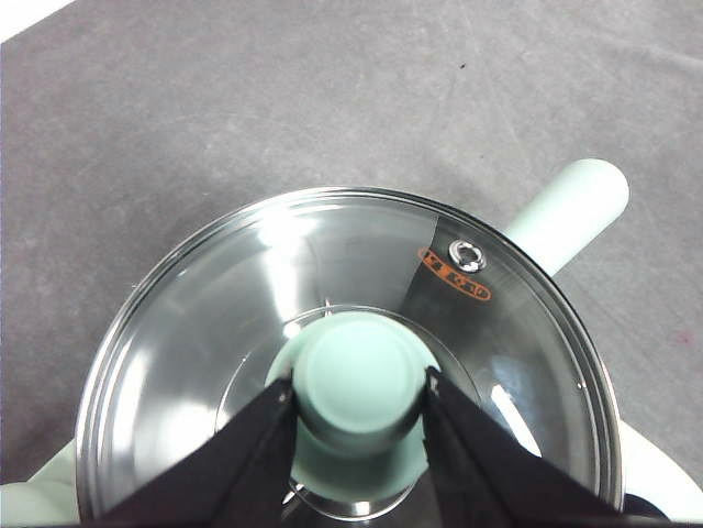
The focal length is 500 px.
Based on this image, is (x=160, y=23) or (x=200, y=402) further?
(x=160, y=23)

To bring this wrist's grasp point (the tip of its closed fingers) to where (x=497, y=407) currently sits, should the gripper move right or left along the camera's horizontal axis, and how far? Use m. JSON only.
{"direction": "right", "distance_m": 0.047}

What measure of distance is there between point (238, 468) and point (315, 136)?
0.318 meters

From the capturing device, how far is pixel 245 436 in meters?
0.089

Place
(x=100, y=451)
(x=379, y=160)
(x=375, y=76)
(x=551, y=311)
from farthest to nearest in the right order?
(x=375, y=76) → (x=379, y=160) → (x=551, y=311) → (x=100, y=451)

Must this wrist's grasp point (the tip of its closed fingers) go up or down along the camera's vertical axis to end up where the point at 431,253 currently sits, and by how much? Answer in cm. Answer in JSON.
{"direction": "up", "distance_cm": 3.4}

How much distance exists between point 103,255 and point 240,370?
0.619ft

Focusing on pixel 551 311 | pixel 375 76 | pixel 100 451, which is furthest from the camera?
pixel 375 76

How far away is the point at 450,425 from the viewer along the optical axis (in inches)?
3.63

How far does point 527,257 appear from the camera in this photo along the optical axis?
0.588 ft

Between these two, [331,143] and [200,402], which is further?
[331,143]

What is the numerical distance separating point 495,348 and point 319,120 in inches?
10.01

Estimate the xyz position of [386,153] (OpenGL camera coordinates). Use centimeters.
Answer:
(1.9, 8.2, -36.8)

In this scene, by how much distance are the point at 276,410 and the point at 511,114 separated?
350 millimetres

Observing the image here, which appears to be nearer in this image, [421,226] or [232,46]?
[421,226]

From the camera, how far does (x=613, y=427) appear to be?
6.01 inches

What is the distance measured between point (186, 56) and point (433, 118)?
0.202m

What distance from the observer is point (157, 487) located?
7.5 centimetres

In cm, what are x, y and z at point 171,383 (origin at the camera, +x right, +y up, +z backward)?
(-6.2, -3.9, -16.6)

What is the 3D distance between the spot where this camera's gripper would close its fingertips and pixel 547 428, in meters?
0.075

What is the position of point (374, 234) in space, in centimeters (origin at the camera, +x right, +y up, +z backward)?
(0.5, 1.1, -19.0)

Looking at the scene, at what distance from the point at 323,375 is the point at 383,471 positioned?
0.027 meters

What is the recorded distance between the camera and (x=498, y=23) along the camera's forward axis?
0.430m

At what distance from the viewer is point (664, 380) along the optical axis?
1.005 ft

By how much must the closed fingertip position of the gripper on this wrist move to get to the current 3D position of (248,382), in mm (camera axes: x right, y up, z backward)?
(-42, -14, -63)

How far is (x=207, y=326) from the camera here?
17.7 centimetres

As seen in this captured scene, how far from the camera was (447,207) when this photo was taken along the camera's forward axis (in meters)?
0.187
